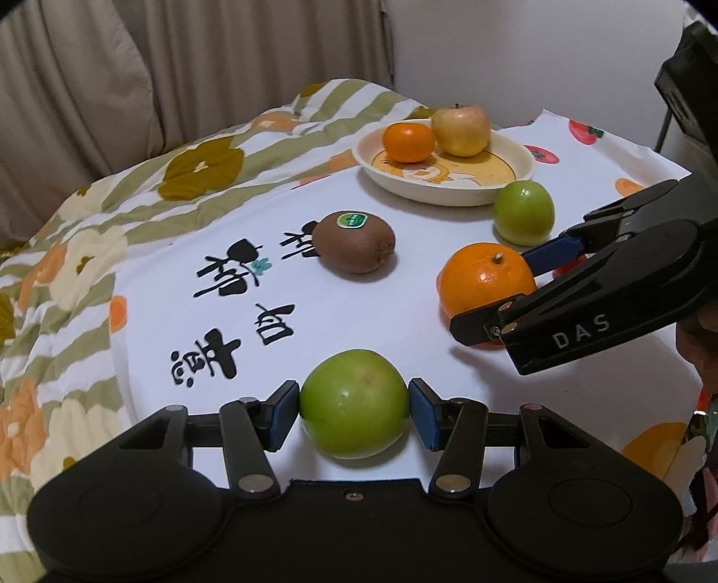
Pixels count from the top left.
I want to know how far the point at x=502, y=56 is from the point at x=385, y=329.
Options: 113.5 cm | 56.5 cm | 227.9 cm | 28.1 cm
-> 113.5 cm
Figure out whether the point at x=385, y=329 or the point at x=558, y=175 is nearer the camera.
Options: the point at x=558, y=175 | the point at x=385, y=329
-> the point at x=385, y=329
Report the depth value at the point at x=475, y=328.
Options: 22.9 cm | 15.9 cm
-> 15.9 cm
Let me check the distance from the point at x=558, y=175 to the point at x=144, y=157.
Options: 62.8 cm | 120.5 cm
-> 120.5 cm
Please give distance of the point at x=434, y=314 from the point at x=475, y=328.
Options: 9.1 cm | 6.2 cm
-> 6.2 cm
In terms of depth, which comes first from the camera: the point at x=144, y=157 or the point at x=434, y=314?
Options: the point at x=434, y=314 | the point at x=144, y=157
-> the point at x=434, y=314
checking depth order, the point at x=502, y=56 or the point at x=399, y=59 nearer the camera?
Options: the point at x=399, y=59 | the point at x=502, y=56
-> the point at x=502, y=56
